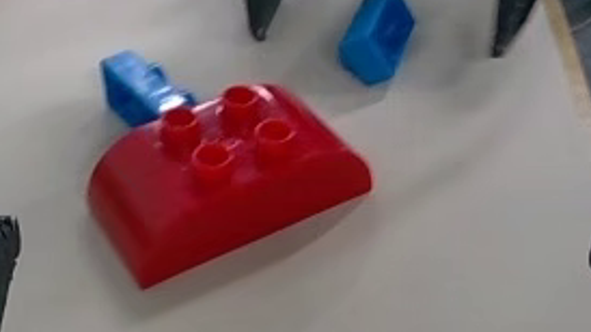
The red block near (x=216, y=175) or the blue block near (x=374, y=39): which is wider in real life? Answer: The red block
From the blue block near (x=374, y=39), which vertical direction in the image leads to the red block near (x=216, y=175)? Say up or down. Answer: Down
Which horizontal direction in the frame leads the blue block near (x=374, y=39) to the red block near (x=216, y=175)? Answer: Left
